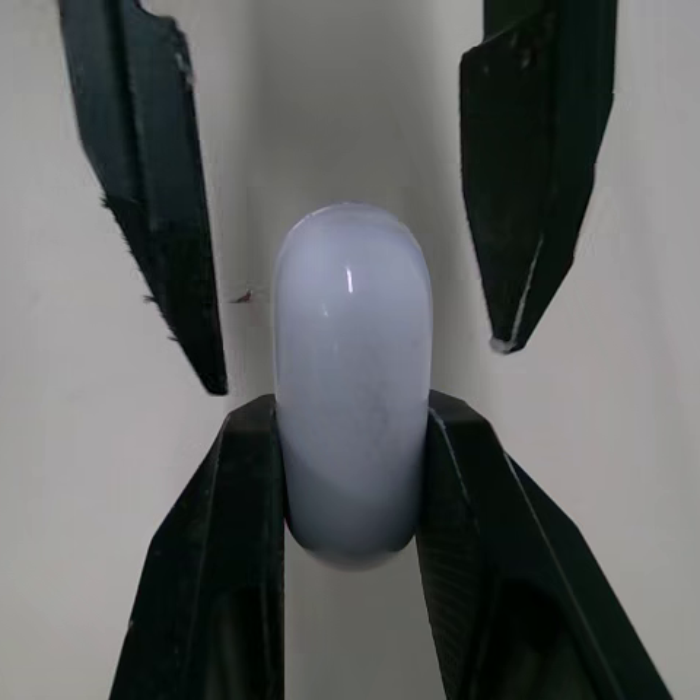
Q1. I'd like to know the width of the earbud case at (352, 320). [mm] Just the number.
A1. 21

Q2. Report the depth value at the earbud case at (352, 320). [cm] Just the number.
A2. 7.1

